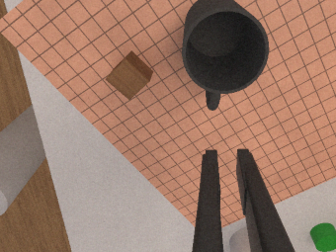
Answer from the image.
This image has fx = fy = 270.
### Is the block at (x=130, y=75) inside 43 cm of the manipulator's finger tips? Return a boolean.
true

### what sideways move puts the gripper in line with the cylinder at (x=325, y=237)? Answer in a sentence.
Lining my fingers up with the cylinder at (x=325, y=237) takes a sideways move of 20.8 cm to the right.

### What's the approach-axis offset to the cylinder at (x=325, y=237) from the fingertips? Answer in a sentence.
Looking down the gripper's axis, the fingertips are behind the cylinder at (x=325, y=237) by 20.0 cm.

